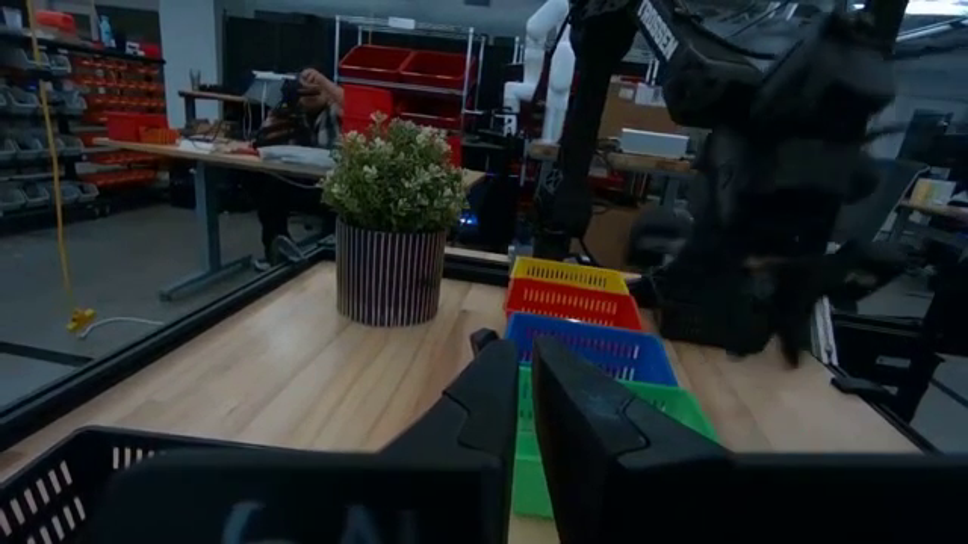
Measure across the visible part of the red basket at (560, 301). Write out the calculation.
Physical size ≈ 16.6 cm
Edge pixels: (507, 296), (637, 310)
Size in pixels = √((637 − 507)² + (310 − 296)²) = 131 px
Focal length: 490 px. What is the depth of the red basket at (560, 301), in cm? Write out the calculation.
Distance = focal length × physical size ÷ size in pixels = 490 × 16.6 ÷ 131 = 62.1 cm
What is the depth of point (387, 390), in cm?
47.7
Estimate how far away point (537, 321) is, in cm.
53.6
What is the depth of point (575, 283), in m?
0.702
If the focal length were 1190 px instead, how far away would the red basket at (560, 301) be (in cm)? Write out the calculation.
Distance = focal length × physical size ÷ size in pixels = 1190 × 16.6 ÷ 131 = 150.8 cm
